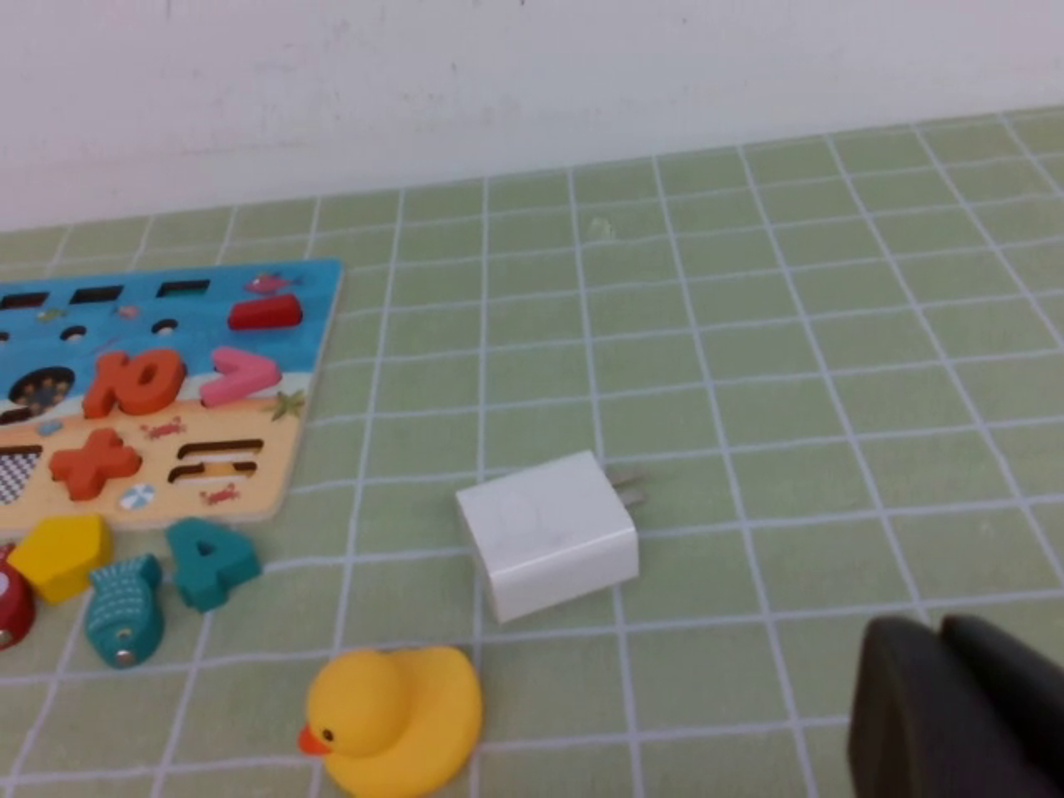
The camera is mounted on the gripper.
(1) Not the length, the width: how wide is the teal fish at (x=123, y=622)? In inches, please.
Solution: 0.9in
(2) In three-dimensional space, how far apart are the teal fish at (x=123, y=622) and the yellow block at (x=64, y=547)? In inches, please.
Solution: 1.7in
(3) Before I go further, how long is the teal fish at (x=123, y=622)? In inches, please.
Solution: 1.4in
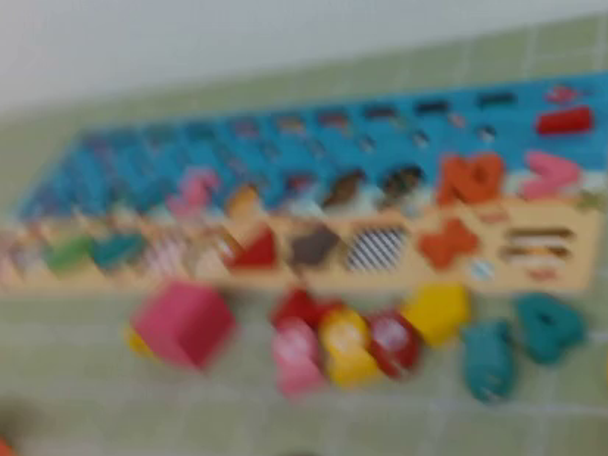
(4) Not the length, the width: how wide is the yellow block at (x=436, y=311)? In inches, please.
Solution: 1.2in
